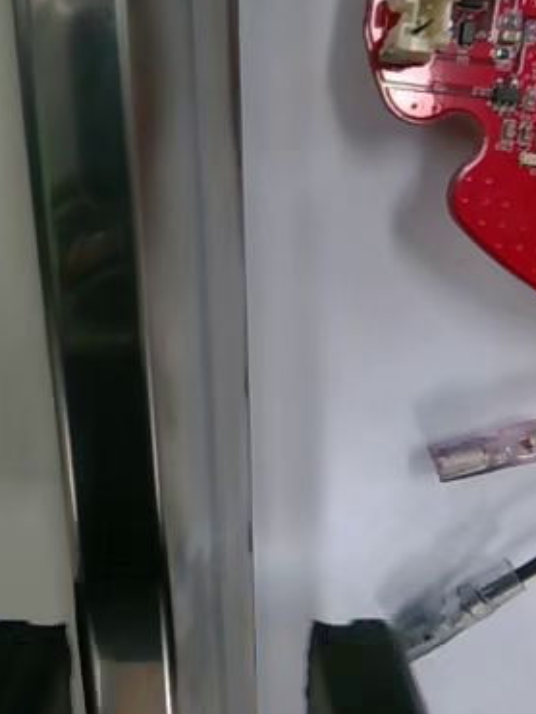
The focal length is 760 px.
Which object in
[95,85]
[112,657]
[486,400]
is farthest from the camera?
[486,400]

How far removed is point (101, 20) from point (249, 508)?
0.076 m

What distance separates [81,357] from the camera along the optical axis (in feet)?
0.260

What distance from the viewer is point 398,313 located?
111 millimetres

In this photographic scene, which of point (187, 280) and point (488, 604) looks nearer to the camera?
point (187, 280)

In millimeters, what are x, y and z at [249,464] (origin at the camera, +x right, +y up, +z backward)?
(-3, -16, -117)

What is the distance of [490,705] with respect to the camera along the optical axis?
138mm

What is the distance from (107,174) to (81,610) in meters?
0.052

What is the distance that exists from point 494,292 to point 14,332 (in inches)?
2.75

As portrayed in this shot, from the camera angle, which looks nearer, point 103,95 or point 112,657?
point 103,95

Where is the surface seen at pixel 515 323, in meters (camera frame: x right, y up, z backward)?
(0.035, 0.005, -0.113)

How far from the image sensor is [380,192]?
4.09 inches

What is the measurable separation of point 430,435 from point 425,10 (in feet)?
0.203

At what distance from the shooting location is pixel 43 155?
0.071m

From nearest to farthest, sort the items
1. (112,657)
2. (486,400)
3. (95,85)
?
(95,85), (112,657), (486,400)

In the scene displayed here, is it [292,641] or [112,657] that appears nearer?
[112,657]

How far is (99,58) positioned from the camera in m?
0.068

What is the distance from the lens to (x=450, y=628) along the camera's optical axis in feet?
0.417

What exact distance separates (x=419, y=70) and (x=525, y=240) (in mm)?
24

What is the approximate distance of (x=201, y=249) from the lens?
90 millimetres

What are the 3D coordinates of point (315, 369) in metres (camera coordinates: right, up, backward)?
(0.007, -0.002, -0.113)

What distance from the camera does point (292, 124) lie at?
9.9cm
